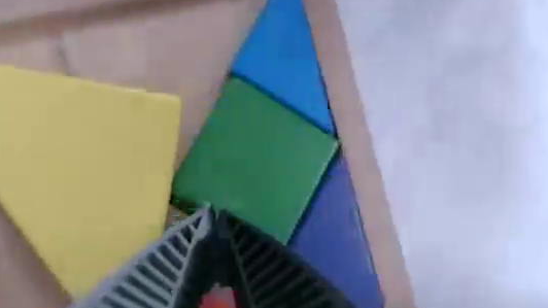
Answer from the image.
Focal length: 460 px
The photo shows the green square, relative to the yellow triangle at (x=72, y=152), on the right.
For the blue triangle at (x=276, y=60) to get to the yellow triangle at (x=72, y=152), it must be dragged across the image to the left.
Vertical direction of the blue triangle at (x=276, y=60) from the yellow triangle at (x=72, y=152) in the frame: up
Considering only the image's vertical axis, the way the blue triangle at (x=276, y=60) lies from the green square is up.
